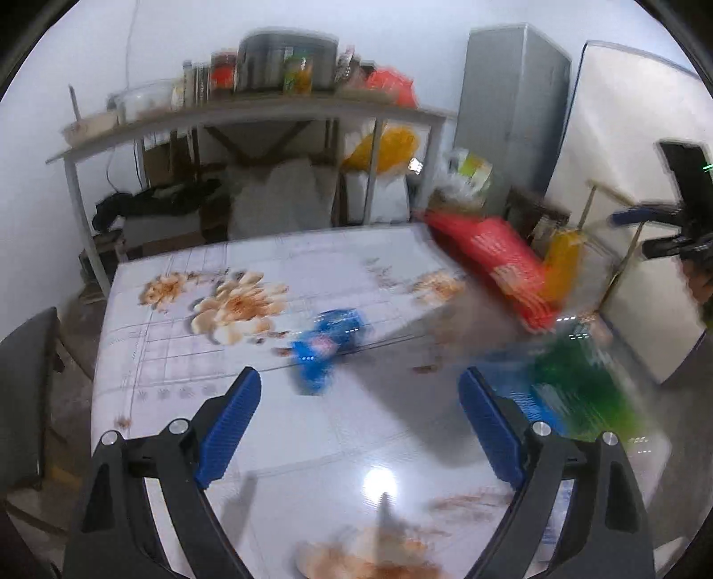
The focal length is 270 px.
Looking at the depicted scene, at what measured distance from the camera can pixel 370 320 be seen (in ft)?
1.05

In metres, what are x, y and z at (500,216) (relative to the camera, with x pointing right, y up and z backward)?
(0.977, 0.572, -1.620)

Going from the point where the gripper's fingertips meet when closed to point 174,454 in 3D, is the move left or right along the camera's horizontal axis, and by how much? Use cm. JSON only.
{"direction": "left", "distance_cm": 5.1}

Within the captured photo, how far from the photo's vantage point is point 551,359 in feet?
0.58

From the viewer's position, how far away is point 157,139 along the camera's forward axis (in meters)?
1.01

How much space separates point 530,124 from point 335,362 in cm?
201.7

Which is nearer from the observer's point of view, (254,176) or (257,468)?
(257,468)

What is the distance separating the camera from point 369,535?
14.2 centimetres

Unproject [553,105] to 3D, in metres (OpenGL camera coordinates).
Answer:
(1.410, 1.400, -1.191)

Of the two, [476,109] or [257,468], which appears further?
[476,109]

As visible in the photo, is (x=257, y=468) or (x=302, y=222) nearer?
(x=257, y=468)

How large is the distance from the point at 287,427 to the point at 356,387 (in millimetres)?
75

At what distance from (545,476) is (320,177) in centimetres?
135.7

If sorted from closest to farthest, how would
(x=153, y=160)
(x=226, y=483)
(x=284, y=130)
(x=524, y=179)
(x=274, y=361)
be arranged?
(x=226, y=483) < (x=274, y=361) < (x=153, y=160) < (x=284, y=130) < (x=524, y=179)

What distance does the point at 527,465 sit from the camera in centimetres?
5.5

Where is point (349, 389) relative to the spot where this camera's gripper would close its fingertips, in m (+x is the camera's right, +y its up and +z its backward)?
(-0.006, -0.046, -0.114)

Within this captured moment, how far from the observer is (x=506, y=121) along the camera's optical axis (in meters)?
1.32

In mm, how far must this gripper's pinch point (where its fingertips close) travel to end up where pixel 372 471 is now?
111

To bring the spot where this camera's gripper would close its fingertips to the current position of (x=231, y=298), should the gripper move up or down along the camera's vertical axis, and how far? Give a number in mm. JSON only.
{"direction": "up", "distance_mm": 39}

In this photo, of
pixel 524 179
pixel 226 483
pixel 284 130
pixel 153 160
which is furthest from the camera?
pixel 524 179

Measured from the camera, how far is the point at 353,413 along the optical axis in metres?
0.22

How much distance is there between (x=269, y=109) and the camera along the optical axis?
507 mm

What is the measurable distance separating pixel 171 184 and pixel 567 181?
2259 millimetres

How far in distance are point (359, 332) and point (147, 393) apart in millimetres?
229

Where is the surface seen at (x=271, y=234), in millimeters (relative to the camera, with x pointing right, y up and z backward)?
(-377, 297, -1161)

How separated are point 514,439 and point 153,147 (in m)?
1.63

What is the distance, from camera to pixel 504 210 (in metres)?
1.54
